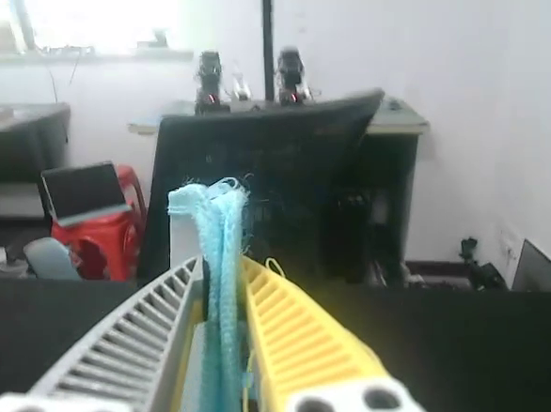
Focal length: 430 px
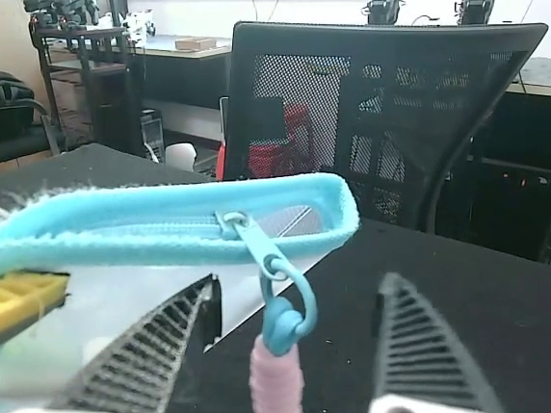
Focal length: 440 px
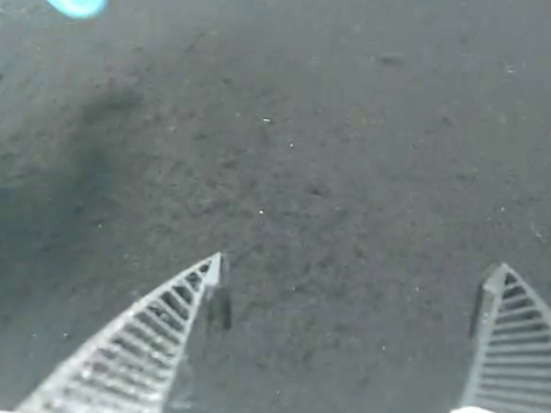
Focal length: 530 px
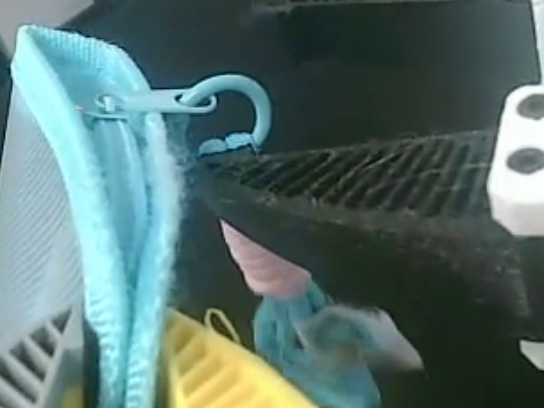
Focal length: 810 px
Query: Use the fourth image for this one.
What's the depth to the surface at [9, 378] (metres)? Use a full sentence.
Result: The surface at [9, 378] lies at roughly 0.11 m from the camera.
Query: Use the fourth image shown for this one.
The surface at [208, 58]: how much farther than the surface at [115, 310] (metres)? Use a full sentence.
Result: Depth-wise, the surface at [208, 58] exceeds the surface at [115, 310] by 0.36 m.
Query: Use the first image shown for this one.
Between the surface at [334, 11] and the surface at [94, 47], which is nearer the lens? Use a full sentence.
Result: Comparing how far the surface at [94, 47] and the surface at [334, 11] are from the camera, the nearer is the surface at [334, 11].
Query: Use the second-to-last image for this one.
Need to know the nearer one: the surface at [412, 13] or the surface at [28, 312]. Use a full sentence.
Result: Of the surface at [412, 13] and the surface at [28, 312], the camera is closer to the surface at [28, 312].
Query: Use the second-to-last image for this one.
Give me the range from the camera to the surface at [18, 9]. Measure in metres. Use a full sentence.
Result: From the lens, the surface at [18, 9] is about 0.33 m away.
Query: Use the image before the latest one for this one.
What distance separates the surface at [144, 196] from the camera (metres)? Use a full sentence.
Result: Looking through the camera, the surface at [144, 196] is about 0.27 m away.
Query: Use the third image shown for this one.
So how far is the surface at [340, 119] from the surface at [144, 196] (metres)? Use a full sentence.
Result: Measured in 3D, the distance from the surface at [340, 119] to the surface at [144, 196] is 0.11 m.
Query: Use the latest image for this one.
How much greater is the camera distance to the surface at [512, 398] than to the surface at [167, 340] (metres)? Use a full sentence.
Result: From the camera, the surface at [512, 398] is more distant than the surface at [167, 340] by 0.17 m.
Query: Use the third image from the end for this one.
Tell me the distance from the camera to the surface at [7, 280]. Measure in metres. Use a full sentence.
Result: The surface at [7, 280] lies at roughly 0.11 m from the camera.
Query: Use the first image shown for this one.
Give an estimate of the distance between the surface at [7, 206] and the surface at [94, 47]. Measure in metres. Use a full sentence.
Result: The actual distance between the surface at [7, 206] and the surface at [94, 47] is close to 0.86 m.
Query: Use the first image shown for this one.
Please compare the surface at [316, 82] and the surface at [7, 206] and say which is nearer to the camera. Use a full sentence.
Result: Of the surface at [316, 82] and the surface at [7, 206], the lower depth value goes to the surface at [316, 82].
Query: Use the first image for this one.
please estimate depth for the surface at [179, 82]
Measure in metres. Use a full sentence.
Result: The surface at [179, 82] sits 1.81 m from the camera.
